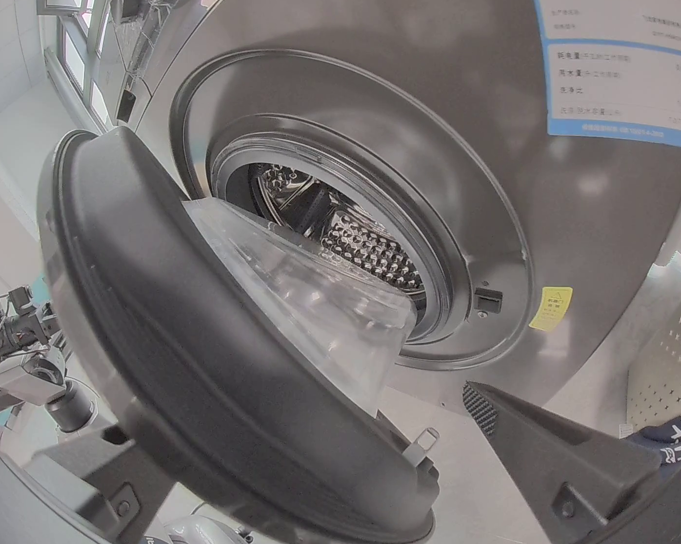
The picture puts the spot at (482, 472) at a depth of 406 millimeters.
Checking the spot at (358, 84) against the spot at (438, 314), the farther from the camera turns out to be the spot at (438, 314).
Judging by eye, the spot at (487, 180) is 111 millimeters from the camera.
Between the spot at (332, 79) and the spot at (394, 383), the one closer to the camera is the spot at (332, 79).
